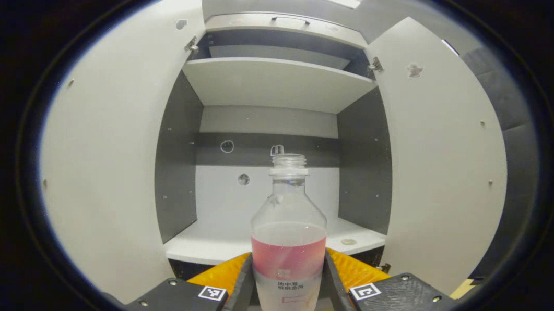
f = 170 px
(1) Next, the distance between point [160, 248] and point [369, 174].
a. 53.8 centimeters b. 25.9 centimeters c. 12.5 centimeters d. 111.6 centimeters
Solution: a
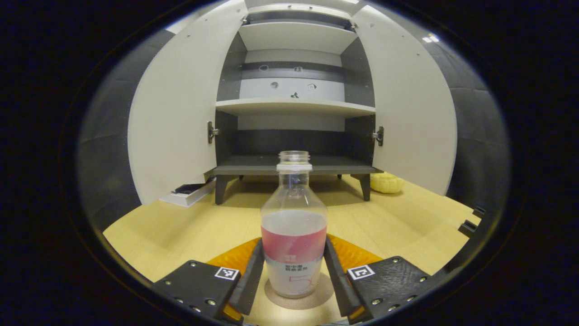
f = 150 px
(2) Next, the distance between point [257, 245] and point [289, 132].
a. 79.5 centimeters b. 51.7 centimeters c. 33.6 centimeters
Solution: b
